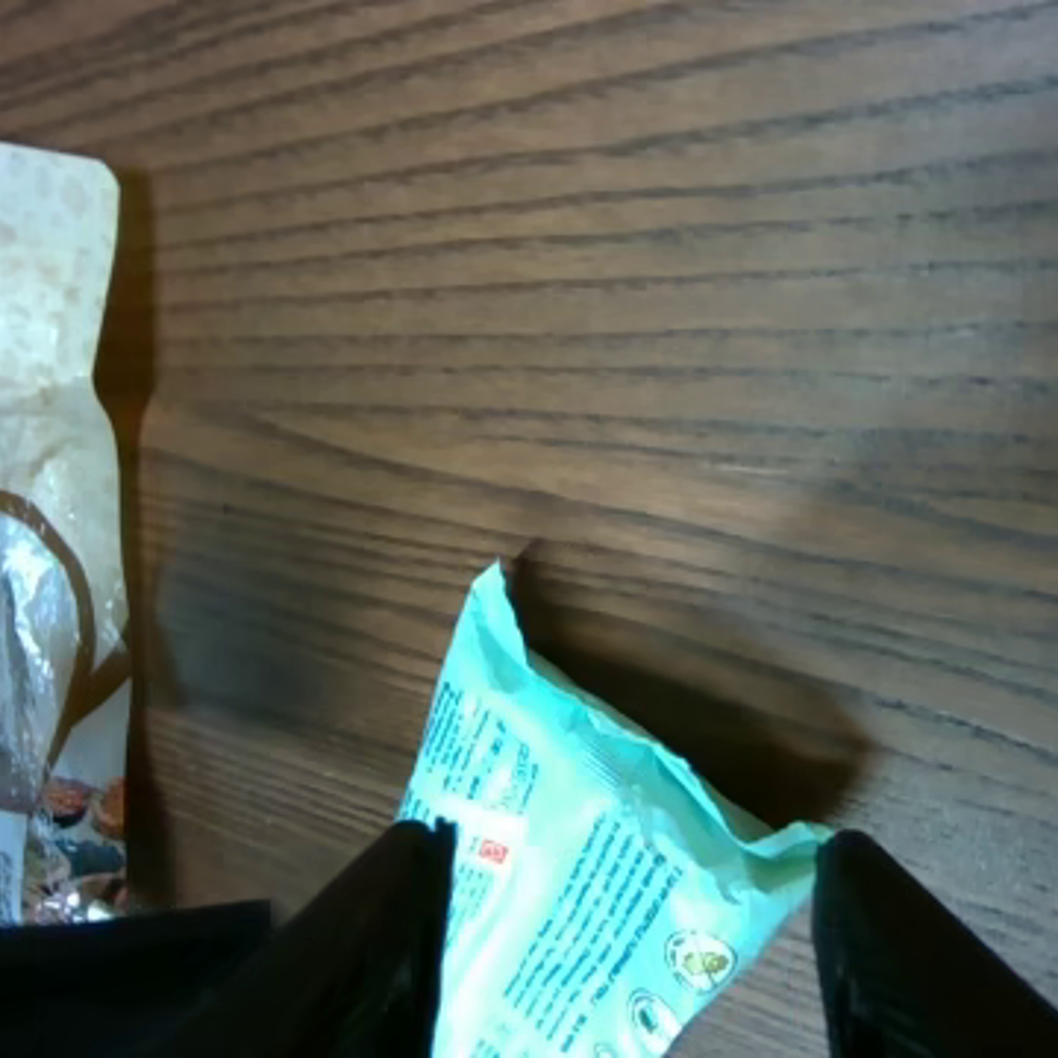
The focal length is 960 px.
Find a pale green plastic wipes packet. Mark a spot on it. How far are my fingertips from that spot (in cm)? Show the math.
Where the fingertips would meet: at (636, 874), depth ≈ 9.5 cm
Pale green plastic wipes packet: at (630, 886), depth ≈ 16.2 cm
Ahead = object depth - fingertip depth = 16.2 - 9.5 = 6.7 cm
Right of the fingertips ≈ -0.1 cm
Down from the fingertips ≈ 2.7 cm
Straight-line distance = √(ahead² + right² + down²) = √(6.7² + (-0.1)² + 2.7²) = 7.2 cm
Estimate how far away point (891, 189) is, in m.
0.142
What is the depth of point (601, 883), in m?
0.166
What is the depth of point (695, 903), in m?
0.156
